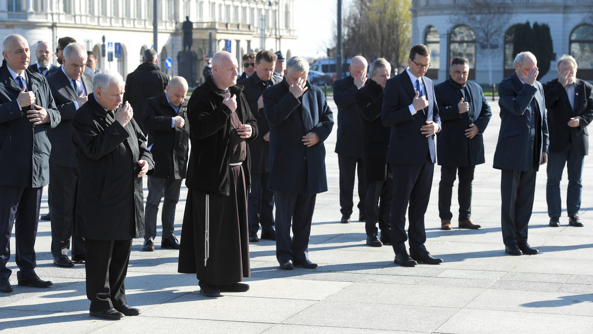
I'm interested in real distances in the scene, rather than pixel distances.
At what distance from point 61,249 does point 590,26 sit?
6881 cm

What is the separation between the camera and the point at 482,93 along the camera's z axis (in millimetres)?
10219

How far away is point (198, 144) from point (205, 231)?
27.9 inches

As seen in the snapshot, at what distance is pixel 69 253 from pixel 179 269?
2.13 m

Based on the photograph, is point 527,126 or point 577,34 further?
point 577,34

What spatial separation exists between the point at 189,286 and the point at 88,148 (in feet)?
5.86

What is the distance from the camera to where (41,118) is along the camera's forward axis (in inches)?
280

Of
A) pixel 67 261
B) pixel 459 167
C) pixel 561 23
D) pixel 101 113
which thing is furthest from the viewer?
pixel 561 23

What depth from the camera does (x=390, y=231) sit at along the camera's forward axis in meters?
9.43

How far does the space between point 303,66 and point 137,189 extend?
227 cm

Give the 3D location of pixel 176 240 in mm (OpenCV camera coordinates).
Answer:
(-1268, 782, 9008)

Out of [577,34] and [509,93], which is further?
[577,34]

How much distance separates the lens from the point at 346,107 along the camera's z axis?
34.0ft

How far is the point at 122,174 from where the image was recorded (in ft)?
20.3

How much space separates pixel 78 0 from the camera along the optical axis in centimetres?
7031

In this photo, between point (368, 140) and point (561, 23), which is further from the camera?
point (561, 23)

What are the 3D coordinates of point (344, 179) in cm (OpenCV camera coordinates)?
(60, 16, 1063)

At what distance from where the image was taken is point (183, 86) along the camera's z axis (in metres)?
8.96

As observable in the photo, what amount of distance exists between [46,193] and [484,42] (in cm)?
6093

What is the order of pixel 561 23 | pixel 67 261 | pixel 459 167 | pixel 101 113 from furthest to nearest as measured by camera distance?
pixel 561 23 > pixel 459 167 > pixel 67 261 > pixel 101 113

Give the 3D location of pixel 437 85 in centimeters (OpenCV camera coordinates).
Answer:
(170, -98, 1027)

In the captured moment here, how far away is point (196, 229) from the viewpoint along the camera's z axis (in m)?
6.92

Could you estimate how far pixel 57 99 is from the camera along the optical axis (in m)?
8.12
